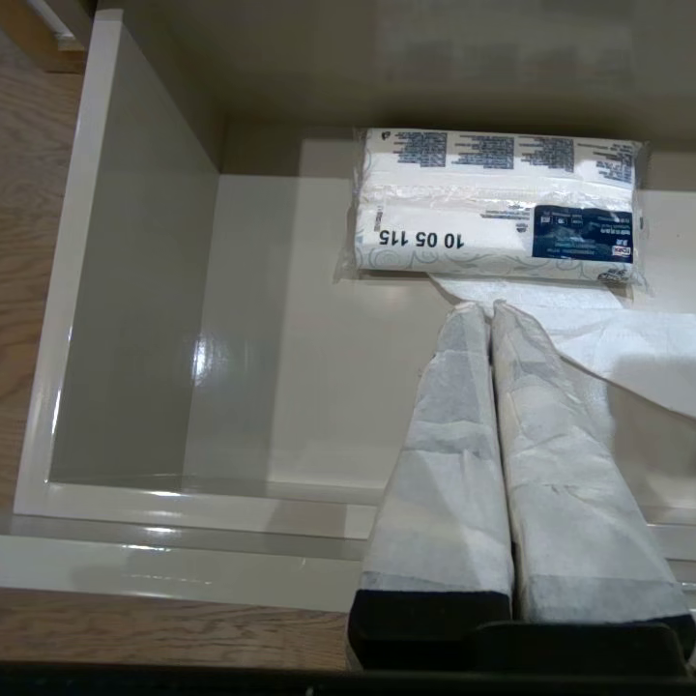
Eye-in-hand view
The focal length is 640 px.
(1) length the tissue pack please
In m, please. Digits only.
Solution: 0.194
(2) open gripper how much for the tissue pack (m)? Digits only.
Solution: 0.100
(3) What distance separates the tissue pack from the camera (m)? Digits only.
Solution: 0.425
